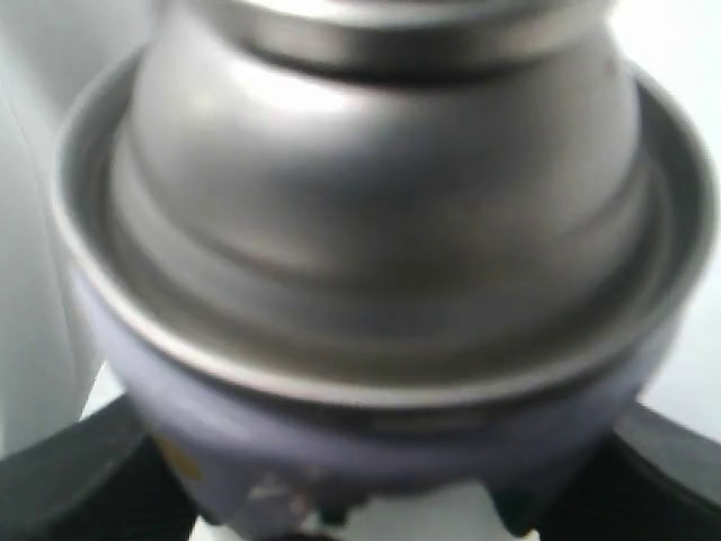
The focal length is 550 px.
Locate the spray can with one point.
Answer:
(372, 225)

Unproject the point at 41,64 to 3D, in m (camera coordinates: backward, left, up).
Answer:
(-0.559, 0.316, 0.180)

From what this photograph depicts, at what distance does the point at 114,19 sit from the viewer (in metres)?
0.570

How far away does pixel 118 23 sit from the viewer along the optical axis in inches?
22.57

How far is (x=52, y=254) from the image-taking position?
689 millimetres

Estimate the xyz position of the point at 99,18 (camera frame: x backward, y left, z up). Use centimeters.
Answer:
(-56.3, 25.9, 22.7)

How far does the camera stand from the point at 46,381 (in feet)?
2.576

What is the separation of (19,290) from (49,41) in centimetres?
31.7

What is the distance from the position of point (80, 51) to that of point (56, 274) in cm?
29.0

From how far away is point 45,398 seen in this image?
0.790 metres

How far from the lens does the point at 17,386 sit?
75.9cm

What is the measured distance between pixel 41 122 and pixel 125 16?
0.142 m

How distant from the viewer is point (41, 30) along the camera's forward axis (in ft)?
1.783

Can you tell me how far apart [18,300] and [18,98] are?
10.67 inches

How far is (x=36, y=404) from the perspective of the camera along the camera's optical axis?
783mm
